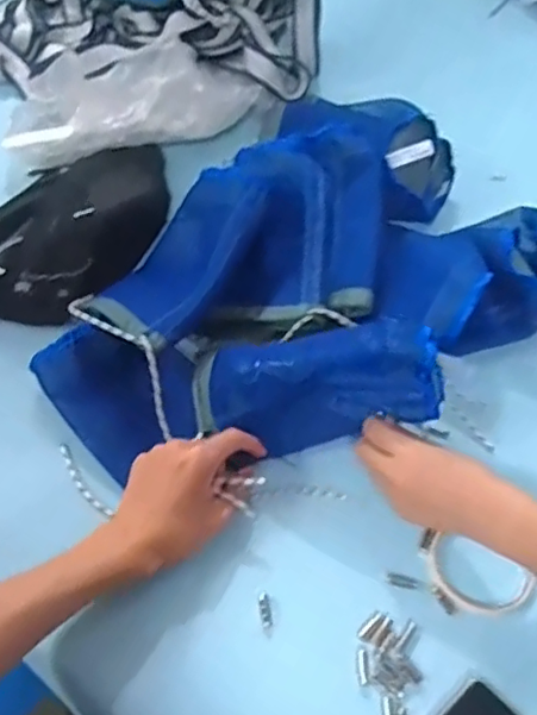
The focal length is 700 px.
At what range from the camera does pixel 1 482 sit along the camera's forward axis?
0.61m

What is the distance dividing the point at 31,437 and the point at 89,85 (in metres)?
0.41

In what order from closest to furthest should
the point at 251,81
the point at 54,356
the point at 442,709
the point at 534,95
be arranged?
the point at 442,709, the point at 54,356, the point at 251,81, the point at 534,95

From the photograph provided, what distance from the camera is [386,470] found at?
1.879ft

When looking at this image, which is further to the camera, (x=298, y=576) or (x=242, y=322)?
(x=242, y=322)

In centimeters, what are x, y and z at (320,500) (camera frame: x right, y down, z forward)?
(4.6, 13.0, 62.6)

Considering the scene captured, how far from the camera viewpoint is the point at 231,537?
58.9 centimetres

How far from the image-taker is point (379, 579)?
0.59 m

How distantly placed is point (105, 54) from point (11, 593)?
1.931ft

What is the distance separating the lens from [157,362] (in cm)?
61.7

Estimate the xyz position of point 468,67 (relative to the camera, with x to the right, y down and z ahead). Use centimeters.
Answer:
(26.0, -38.1, 100.8)

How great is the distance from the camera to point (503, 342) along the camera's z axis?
0.73m

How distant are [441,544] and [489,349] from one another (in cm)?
21.6

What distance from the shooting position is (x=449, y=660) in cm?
56.0

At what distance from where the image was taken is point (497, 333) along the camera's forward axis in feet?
2.39

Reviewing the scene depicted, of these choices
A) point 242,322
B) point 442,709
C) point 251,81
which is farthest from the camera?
point 251,81

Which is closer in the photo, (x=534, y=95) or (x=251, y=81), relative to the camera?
(x=251, y=81)

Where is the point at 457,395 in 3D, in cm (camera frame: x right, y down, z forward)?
(18.1, 4.0, 69.9)

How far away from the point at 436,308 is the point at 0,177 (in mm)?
508

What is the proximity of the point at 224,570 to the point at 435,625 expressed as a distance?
18.0cm

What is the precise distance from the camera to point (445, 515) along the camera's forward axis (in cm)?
56.2

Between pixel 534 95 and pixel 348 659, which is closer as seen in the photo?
pixel 348 659

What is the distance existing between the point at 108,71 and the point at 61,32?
23.0cm
